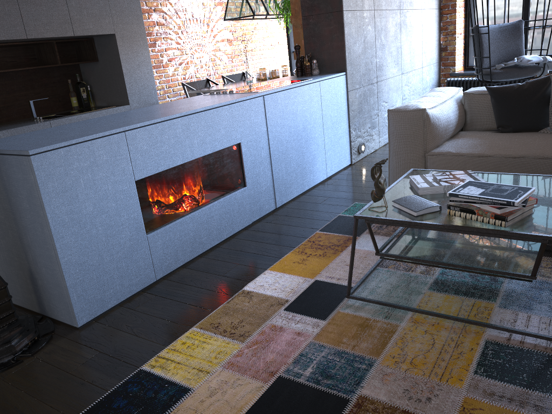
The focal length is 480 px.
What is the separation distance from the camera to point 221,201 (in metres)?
2.95

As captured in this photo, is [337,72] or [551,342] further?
[337,72]

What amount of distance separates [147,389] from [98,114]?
146 inches

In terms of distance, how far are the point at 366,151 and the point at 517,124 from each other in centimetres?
166

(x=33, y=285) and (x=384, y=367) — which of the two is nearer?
(x=384, y=367)

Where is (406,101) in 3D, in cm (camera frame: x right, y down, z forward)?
(152, -126, 554)

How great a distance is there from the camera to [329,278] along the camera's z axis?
238cm

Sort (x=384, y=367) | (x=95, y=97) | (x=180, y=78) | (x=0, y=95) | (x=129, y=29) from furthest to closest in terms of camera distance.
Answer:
(x=180, y=78) > (x=95, y=97) > (x=129, y=29) > (x=0, y=95) > (x=384, y=367)

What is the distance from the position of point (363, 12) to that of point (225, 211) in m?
2.53

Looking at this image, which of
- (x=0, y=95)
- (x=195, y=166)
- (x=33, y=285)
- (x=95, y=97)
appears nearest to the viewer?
(x=33, y=285)

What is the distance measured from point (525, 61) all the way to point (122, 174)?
3810 millimetres

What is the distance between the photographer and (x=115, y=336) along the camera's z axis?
211cm

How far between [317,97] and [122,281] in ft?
7.26

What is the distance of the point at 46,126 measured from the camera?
4.36 meters

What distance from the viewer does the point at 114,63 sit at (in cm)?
503

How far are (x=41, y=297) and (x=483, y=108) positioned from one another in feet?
10.3

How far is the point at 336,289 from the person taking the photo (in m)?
2.27

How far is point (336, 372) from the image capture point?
1.71 metres

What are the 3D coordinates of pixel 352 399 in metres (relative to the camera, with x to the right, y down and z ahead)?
(0.25, 0.62, 1.57)

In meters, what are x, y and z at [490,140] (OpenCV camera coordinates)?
(1.40, -0.45, 3.11)

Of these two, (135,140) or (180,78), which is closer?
(135,140)

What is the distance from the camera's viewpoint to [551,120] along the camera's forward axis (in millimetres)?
3084

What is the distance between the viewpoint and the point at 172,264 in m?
2.65
